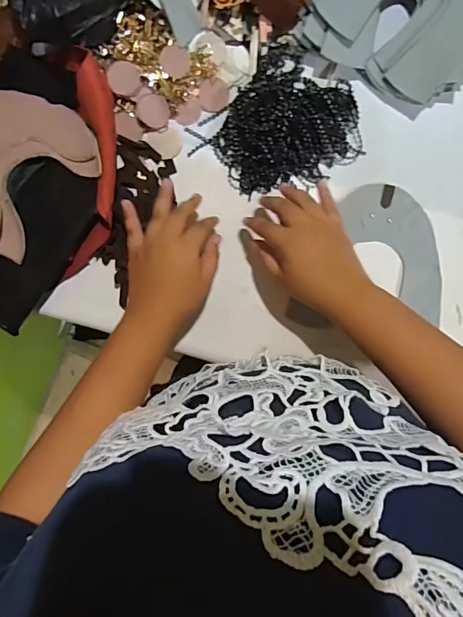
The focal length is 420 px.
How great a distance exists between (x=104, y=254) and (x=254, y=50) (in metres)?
0.282

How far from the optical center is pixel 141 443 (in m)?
0.222

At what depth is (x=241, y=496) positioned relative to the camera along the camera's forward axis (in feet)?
0.603

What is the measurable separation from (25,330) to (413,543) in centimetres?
91.8

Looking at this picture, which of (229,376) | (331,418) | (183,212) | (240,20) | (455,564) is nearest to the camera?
(455,564)

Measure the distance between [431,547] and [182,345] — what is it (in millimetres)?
327

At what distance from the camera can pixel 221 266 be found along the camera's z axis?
17.81 inches

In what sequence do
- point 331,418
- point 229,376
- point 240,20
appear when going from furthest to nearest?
point 240,20 > point 229,376 > point 331,418

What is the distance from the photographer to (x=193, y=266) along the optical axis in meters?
0.390

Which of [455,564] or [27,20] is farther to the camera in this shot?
[27,20]

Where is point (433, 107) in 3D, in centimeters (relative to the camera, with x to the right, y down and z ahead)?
(22.0, -22.0, 45.3)

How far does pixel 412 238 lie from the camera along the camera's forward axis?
45.4 cm

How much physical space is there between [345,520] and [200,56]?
45.1 centimetres

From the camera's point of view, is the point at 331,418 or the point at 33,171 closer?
the point at 331,418

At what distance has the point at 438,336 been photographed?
1.158 feet

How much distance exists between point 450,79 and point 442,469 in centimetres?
41.2

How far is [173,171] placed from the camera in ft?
1.526

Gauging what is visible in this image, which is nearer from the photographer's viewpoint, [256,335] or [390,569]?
[390,569]

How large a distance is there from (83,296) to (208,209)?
169mm

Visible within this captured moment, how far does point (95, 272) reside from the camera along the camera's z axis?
0.466m

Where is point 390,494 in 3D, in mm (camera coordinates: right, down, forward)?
(65, 76, 183)

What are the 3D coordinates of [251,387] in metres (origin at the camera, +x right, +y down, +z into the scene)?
(0.013, 0.052, 0.288)

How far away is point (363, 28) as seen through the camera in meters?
0.427
